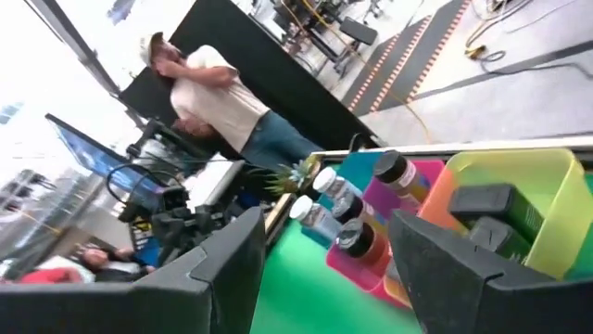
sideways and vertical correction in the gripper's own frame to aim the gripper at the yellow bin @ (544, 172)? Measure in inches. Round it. 9 inches right, 2 inches down
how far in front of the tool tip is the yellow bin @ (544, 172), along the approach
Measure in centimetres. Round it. about 18 centimetres
